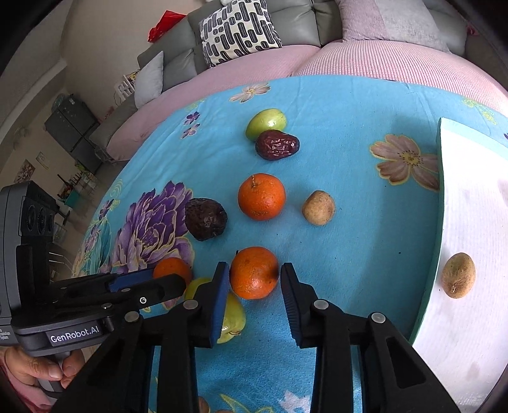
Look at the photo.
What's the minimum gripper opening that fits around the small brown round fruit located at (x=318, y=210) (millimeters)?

22 mm

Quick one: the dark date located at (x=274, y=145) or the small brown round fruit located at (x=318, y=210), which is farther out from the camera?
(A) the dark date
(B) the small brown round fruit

(A)

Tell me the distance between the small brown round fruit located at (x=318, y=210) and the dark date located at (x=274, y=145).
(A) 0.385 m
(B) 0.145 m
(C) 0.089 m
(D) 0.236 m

(C)

